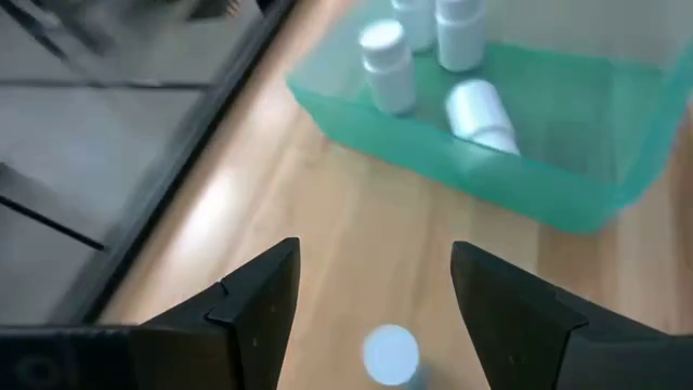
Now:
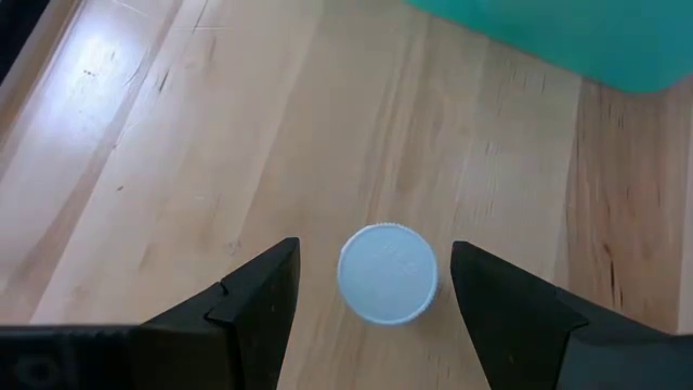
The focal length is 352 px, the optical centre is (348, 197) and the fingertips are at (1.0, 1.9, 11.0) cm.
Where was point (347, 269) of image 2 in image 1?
[370, 353]
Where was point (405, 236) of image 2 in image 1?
[403, 335]
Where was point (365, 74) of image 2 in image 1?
[391, 223]
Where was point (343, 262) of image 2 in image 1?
[367, 348]
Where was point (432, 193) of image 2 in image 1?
[436, 307]
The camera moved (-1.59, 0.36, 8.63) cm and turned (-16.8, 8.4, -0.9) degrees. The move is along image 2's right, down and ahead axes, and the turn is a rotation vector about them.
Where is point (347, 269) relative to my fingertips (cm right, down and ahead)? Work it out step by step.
In image 1: (370, 353)
Lens distortion: small
With the camera's turn undone = (370, 353) rotated by (16.8, -8.4, 0.9) degrees = (317, 241)
Disparity in x = 317 - 347 = -30 px
Pixels from centre = 317 - 348 = -31 px
Depth = (focal length · move right - pixels from centre · move ahead) / disparity = (352 · (-1.59) - (-31) · 8.63) / (-30) = (-559.68 - (-267.53)) / (-30) = -292.15 / (-30) = 9.7 cm
Right of the camera = (x - centre x) · depth / focal length = (347 - 348) · 9.7 / 352 = 0.0 cm
Down from the camera = (y - centre y) · depth / focal length = (269 - 197) · 9.7 / 352 = 2.0 cm
From the fingertips = (right, down, depth) - fingertips = (0.0, 2.0, 9.7) - (1.0, 1.9, 11.0) = (-1.0, 0.1, -1.3) cm
Between the fingers? yes
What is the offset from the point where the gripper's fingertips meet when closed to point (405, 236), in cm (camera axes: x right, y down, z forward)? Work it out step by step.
In image 1: (403, 335)
Lens distortion: small
With the camera's turn undone = (403, 335) rotated by (16.8, -8.4, 0.9) degrees = (347, 225)
Disparity in x = 347 - 405 = -58 px
Pixels from centre = 347 - 348 = -1 px
Depth = (focal length · move right - pixels from centre · move ahead) / disparity = (352 · (-1.59) - (-1) · 8.63) / (-58) = (-559.68 - (-8.63)) / (-58) = -551.05 / (-58) = 9.5 cm
Right of the camera = (x - centre x) · depth / focal length = (405 - 348) · 9.5 / 352 = 1.5 cm
Down from the camera = (y - centre y) · depth / focal length = (236 - 197) · 9.5 / 352 = 1.1 cm
From the fingertips = (right, down, depth) - fingertips = (1.5, 1.1, 9.5) - (1.0, 1.9, 11.0) = (0.5, -0.8, -1.5) cm
Between the fingers? maybe
